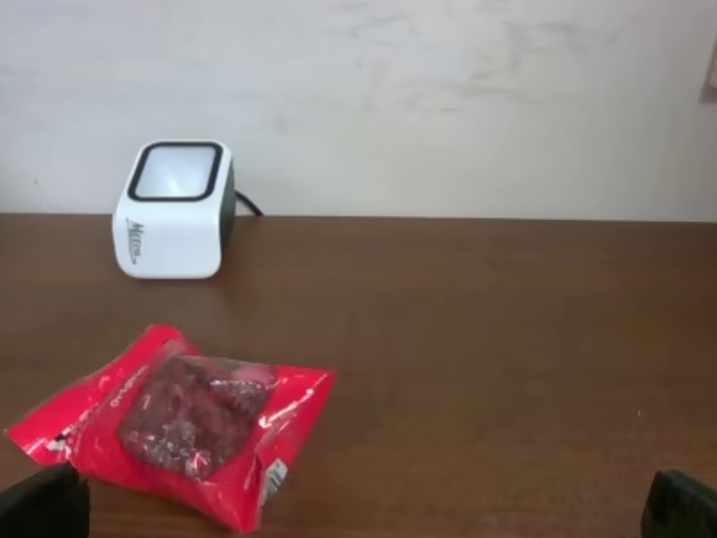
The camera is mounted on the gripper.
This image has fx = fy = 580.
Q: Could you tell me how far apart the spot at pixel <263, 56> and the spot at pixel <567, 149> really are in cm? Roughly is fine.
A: 31 cm.
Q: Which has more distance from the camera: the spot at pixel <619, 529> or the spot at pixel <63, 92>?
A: The spot at pixel <63, 92>.
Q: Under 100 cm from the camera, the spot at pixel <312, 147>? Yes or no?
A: Yes.
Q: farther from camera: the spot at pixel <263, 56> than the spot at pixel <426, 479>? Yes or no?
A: Yes.
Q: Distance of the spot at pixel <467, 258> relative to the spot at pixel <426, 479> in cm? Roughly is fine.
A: 27 cm.
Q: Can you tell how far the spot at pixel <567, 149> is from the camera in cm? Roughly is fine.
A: 59 cm.
